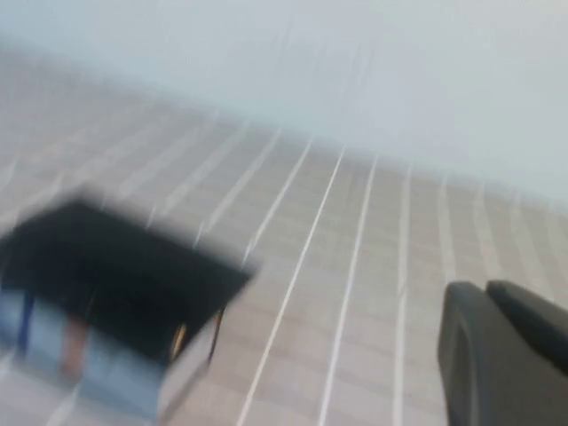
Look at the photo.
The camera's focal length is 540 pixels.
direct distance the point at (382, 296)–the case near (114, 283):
8.6in
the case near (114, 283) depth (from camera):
13.0in
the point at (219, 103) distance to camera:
31.1in
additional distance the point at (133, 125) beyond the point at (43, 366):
13.0in
